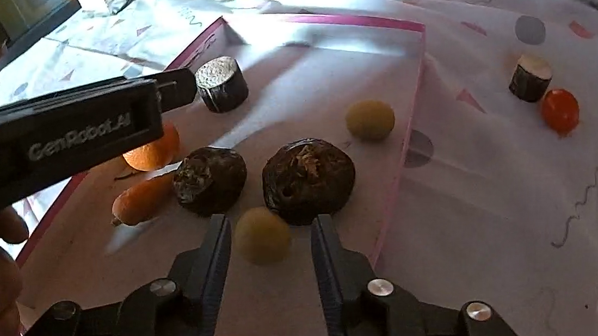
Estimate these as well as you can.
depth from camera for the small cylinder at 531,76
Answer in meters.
0.180 meters

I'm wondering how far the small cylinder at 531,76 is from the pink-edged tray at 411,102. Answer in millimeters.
95 millimeters

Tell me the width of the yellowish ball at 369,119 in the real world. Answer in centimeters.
2.9 centimeters

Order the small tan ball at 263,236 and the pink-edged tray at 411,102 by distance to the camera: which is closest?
the small tan ball

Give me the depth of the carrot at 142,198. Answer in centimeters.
18.9 centimeters

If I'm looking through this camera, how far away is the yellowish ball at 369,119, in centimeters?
18.6 centimeters

